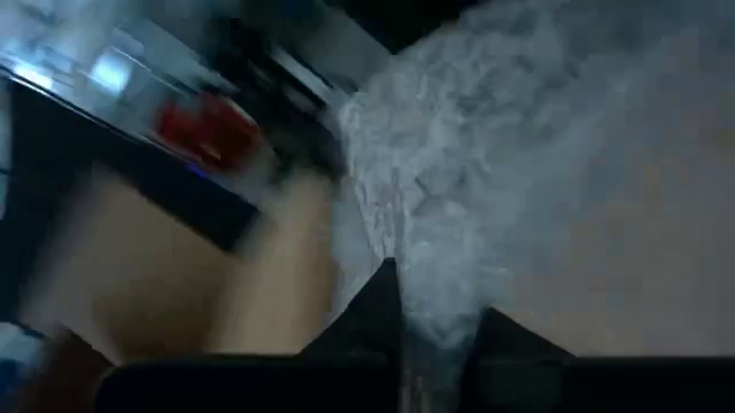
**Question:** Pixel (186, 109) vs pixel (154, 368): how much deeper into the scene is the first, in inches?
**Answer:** 84.8 inches

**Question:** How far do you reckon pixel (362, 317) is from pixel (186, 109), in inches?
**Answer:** 96.9 inches

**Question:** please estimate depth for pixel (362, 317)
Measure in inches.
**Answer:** 2.7 inches

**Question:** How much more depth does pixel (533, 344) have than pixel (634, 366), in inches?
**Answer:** 1.0 inches

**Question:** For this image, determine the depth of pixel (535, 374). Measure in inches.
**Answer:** 1.6 inches

